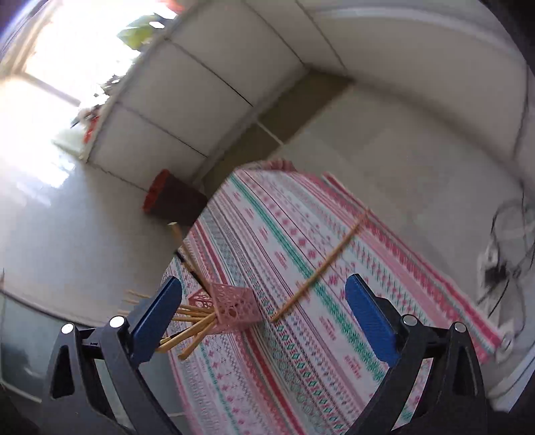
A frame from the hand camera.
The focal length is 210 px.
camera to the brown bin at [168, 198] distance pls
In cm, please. 94.2
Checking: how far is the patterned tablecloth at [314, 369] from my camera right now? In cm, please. 24.2
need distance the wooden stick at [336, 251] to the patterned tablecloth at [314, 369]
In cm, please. 18.6
